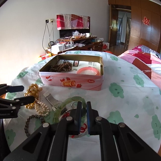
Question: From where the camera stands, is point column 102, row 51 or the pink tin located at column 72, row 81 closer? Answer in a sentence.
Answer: I'd say the pink tin located at column 72, row 81.

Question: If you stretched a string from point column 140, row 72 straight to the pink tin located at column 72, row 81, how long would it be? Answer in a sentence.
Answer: They're about 289 millimeters apart.

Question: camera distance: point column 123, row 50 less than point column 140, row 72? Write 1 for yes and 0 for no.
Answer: 0

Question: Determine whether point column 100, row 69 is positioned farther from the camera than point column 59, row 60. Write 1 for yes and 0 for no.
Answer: 0

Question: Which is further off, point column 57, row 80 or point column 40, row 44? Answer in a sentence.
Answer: Point column 40, row 44 is the more distant one.

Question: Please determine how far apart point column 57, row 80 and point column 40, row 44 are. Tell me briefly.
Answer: Looks like 1418 millimeters.

